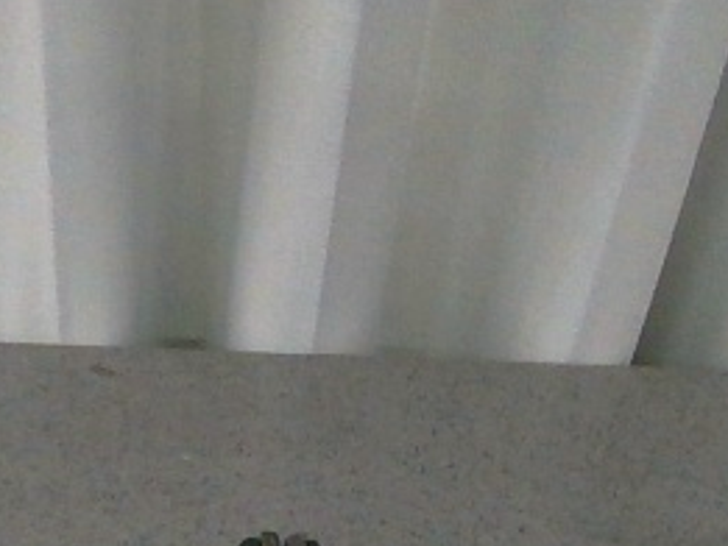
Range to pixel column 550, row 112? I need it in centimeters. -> Around 62.8 cm
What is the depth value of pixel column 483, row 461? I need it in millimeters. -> Around 588 mm
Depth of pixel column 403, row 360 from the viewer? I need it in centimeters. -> Around 66.7 cm
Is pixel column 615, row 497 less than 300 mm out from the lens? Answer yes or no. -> No
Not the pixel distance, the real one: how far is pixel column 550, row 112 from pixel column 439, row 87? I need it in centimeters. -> Around 6.2 cm
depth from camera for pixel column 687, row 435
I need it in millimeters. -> Around 638 mm
